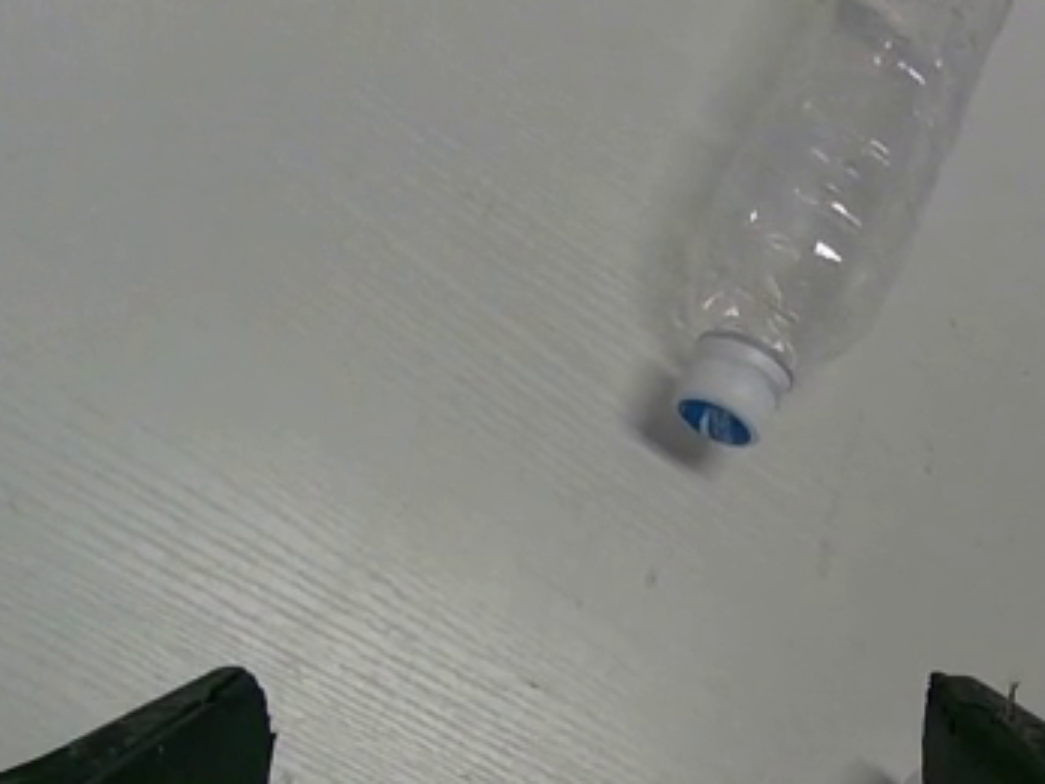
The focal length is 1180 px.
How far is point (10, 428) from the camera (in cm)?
30.1
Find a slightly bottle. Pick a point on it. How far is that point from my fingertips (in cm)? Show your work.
Where the fingertips would meet: pixel (589, 700), depth ≈ 14.9 cm
Slightly bottle: pixel (812, 217), depth ≈ 41.8 cm
Forward = object depth − fingertip depth = 41.8 − 14.9 = 26.9 cm
Right of the fingertips ≈ 6.9 cm
Down from the fingertips ≈ -14.1 cm
Distance = √(forward² + right² + down²) = √(26.9² + 6.9² + (-14.1)²) = 31.1 cm
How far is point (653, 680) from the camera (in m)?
0.361
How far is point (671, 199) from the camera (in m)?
0.401
